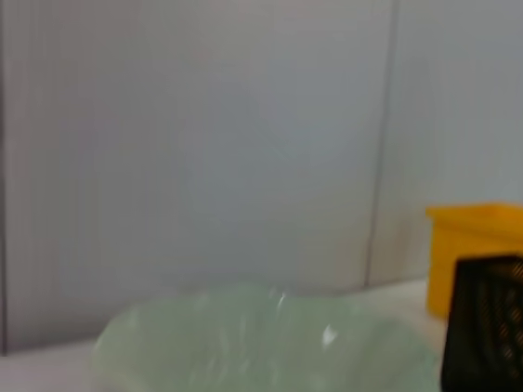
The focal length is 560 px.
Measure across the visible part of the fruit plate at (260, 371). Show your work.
Physical span ~ 21.1 cm
Edges: (93, 365), (438, 365)
Apparent span = 438 - 93 = 345 px
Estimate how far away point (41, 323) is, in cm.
46.4
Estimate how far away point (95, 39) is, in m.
0.442
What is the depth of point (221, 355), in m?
0.435
